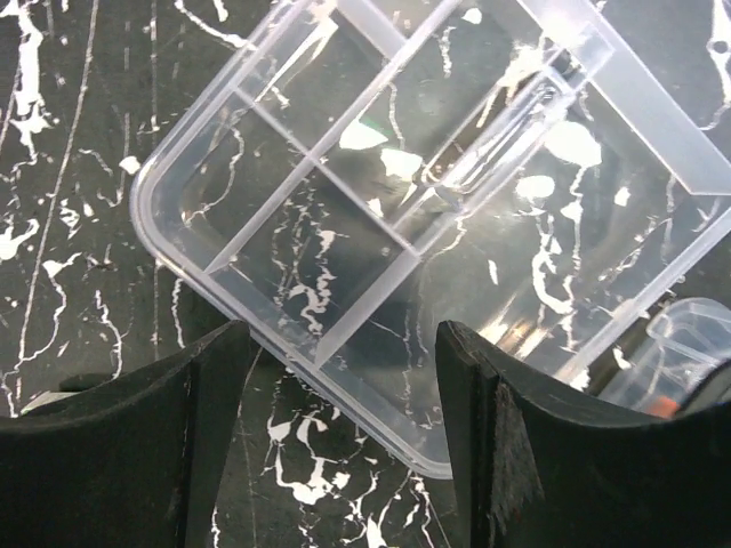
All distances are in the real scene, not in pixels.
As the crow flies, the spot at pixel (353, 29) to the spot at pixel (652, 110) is 0.12 meters.
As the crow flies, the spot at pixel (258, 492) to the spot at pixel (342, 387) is 0.06 meters.
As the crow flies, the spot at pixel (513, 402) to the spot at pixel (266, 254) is 0.12 meters.
